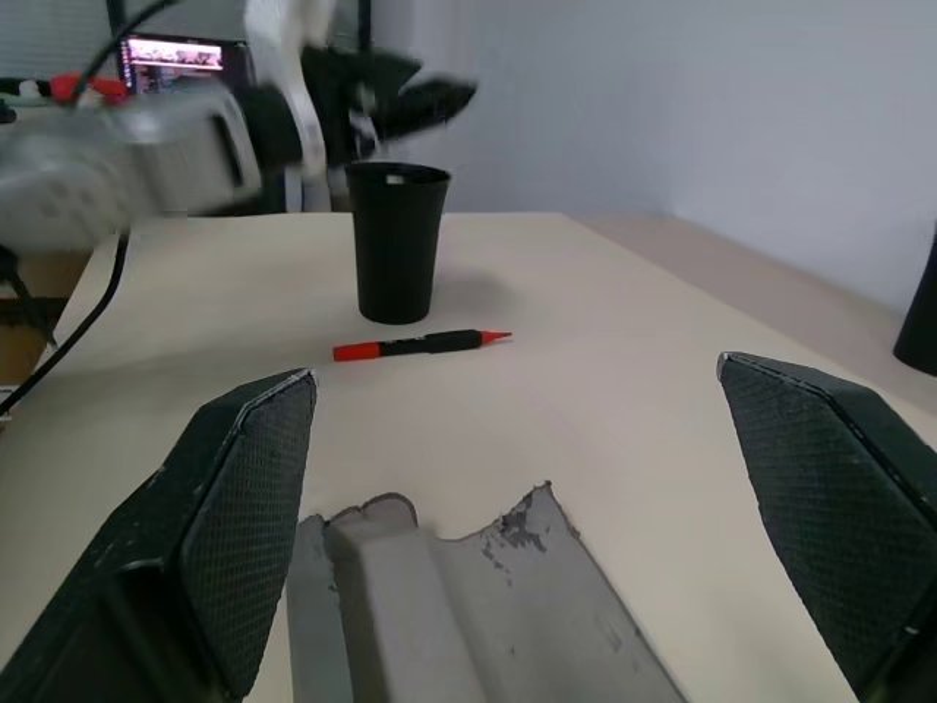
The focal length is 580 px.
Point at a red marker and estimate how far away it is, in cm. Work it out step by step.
Position in the image: (460, 340)
Endpoints: (334, 354), (510, 335)
Span in the image = sqrt((510 - 334)^2 + (354 - 335)^2) = 177 px
True span: about 14.2 cm
Depth = focal length * true span / span in the image = 580 * 14.2 / 177 = 46.5 cm
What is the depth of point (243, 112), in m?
0.31
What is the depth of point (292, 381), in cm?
8.9
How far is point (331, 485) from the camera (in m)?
0.30
